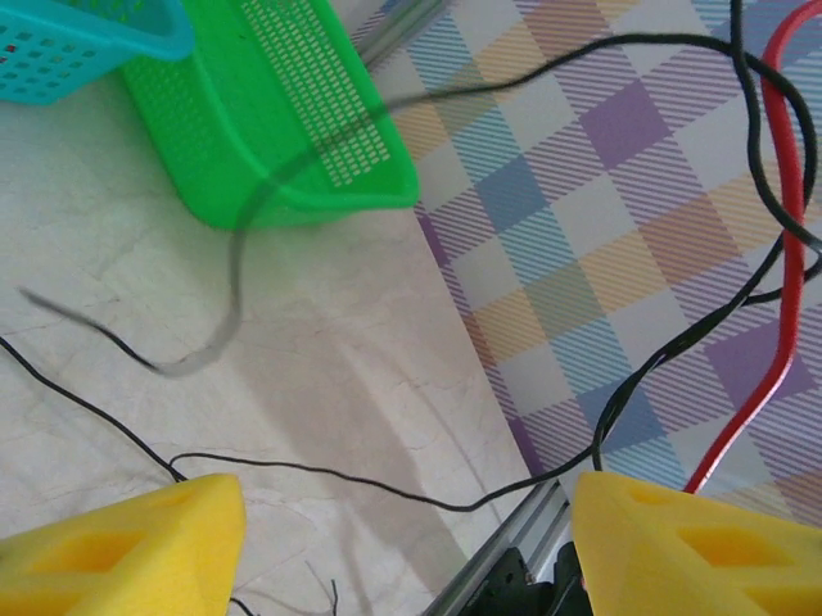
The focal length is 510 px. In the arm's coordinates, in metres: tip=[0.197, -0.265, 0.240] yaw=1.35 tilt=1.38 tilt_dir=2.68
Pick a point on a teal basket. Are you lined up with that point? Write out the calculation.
Teal basket: at (61, 45)
Where the gripper would land if lowered vertically: below the image
Gap right in the image ≈ -0.119 m
Gap up in the image ≈ 0.239 m
Image right, in the arm's axes = (cos(yaw), sin(yaw)) = (cos(1.35), sin(1.35)) = (0.219, 0.976)
Image up, in the arm's axes = (-sin(yaw), cos(yaw)) = (-0.976, 0.219)
Move = gap right × image right + gap up × image up = -0.119 × (0.219, 0.976) + 0.239 × (-0.976, 0.219) = (-0.259, -0.064) m
Goal = tip + move = (0.197, -0.265) + (-0.259, -0.064) = (-0.062, -0.329) m
Distance to move = √((-0.259)² + (-0.064)²) = 0.267 m
Lined up (within 0.02 m)? 0.267 ≥ 0.02, so no
